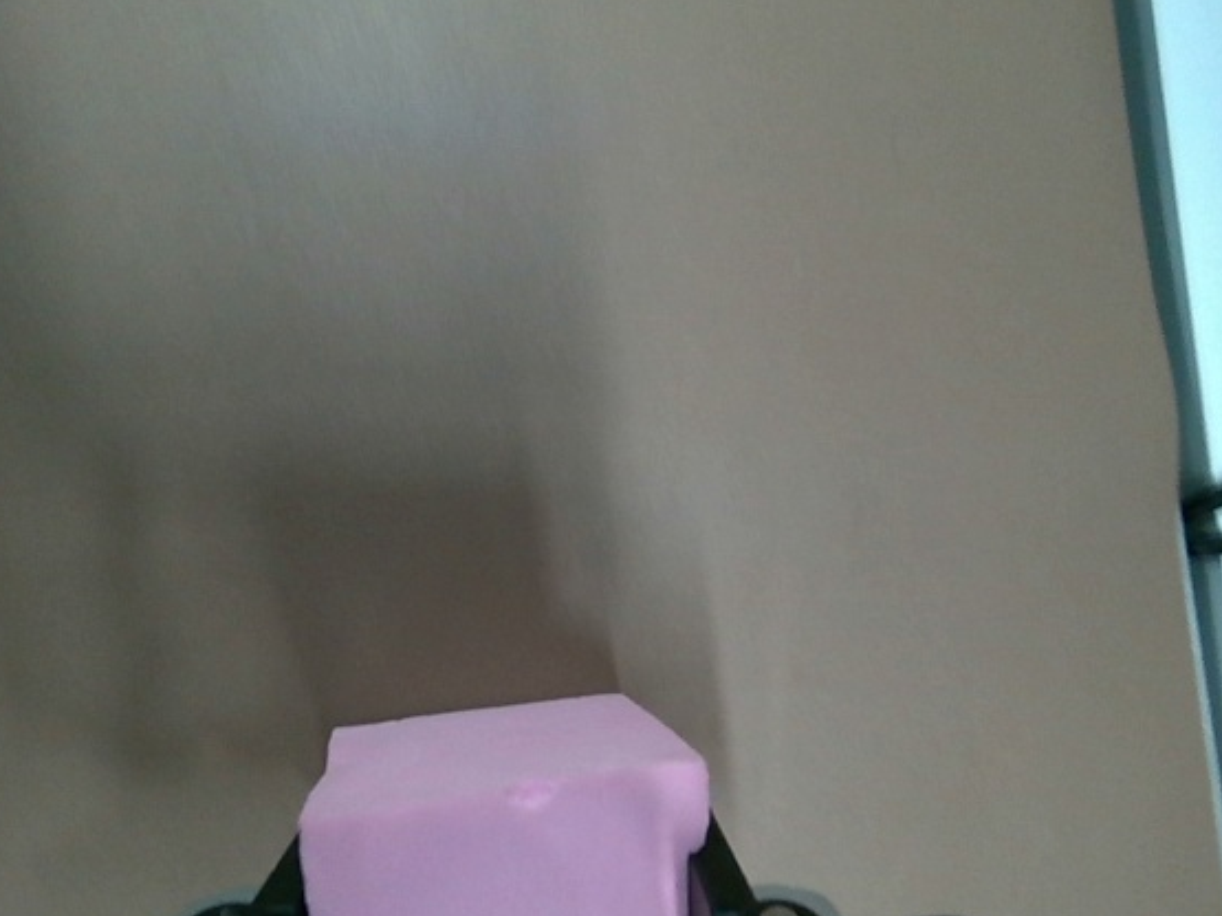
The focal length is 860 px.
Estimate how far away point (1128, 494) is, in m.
0.214
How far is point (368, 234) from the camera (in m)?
0.185
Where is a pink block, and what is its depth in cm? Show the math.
Location: (496, 855)
Edge pixels: (304, 871), (685, 871)
Span in pixels = 685 − 304 = 381 px
Real span ≈ 5.6 cm
Depth = focal length × real span ÷ span in pixels = 860 × 5.6 ÷ 381 = 12.6 cm
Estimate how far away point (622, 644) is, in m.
0.190
